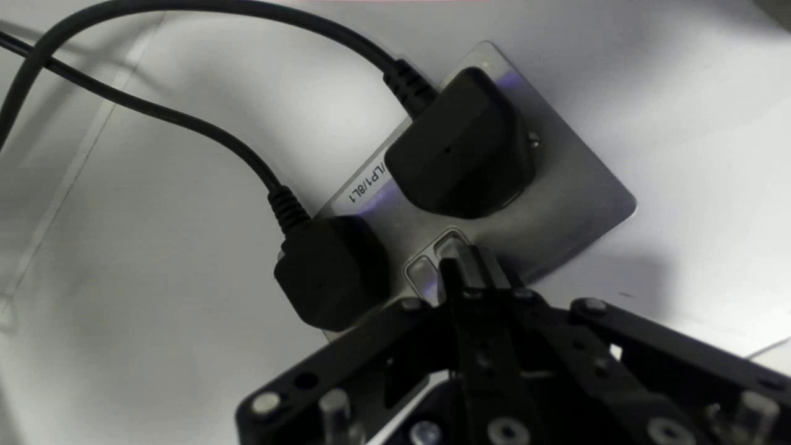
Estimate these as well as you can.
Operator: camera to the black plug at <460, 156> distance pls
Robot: approximately 15cm
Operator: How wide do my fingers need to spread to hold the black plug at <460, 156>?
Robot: approximately 5cm
